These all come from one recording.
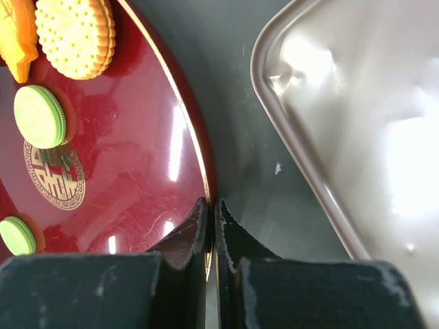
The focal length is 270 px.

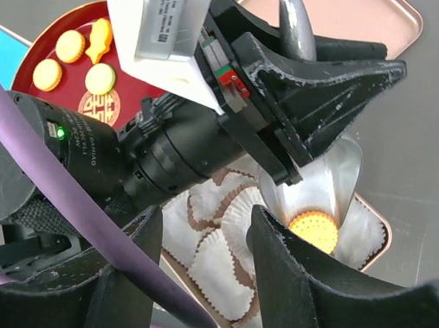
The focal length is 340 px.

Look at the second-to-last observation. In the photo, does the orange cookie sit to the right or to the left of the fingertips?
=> Left.
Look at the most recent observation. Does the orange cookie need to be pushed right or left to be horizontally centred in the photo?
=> Left.
